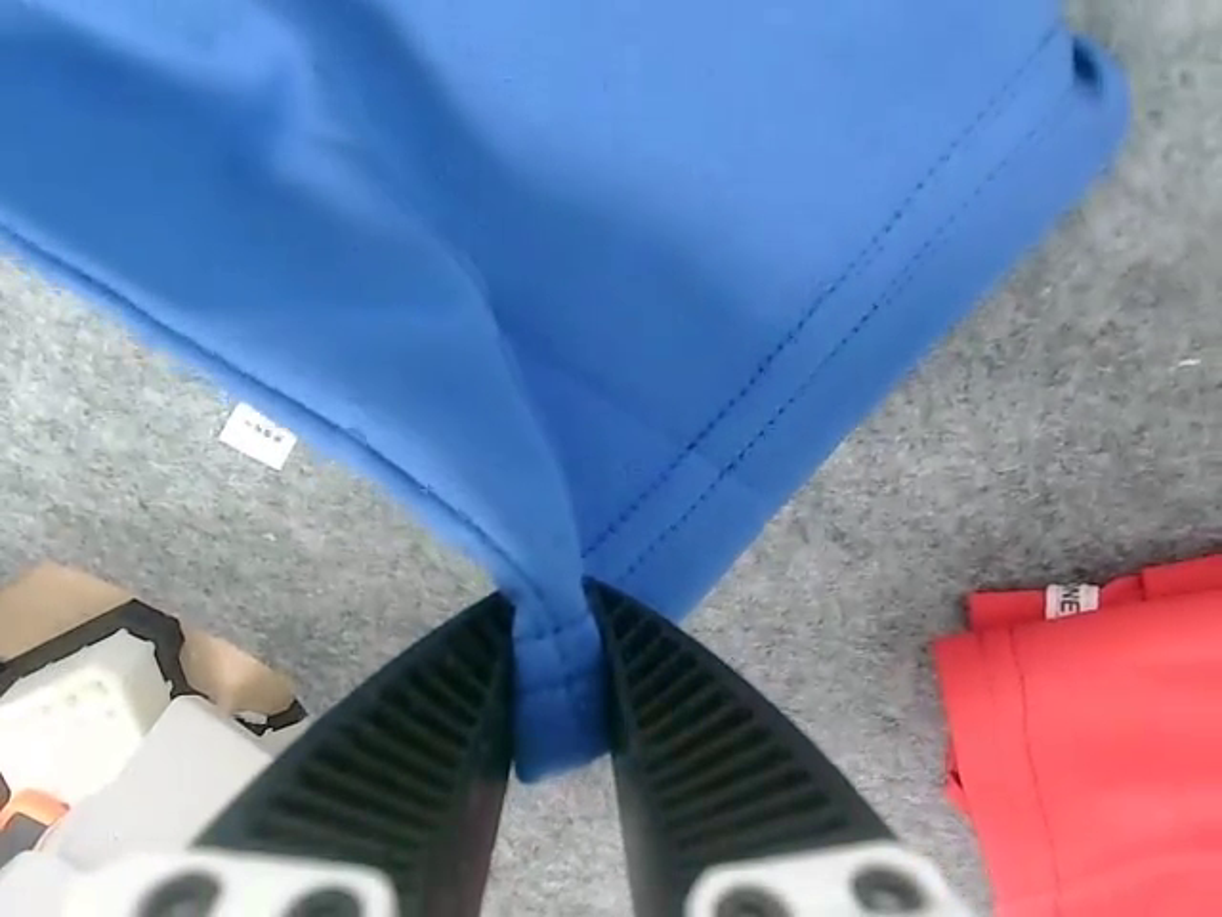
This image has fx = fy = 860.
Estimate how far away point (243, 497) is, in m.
0.210
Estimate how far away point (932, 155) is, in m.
0.144
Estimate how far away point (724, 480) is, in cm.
16.1
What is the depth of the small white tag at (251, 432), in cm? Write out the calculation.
Real span ~ 1.5 cm
Edge pixels: (229, 420), (290, 453)
Span in pixels = sqrt((290 - 229)**2 + (453 - 420)**2) = 69 px
Depth = focal length * real span / span in pixels = 860 * 1.5 / 69 = 18.7 cm
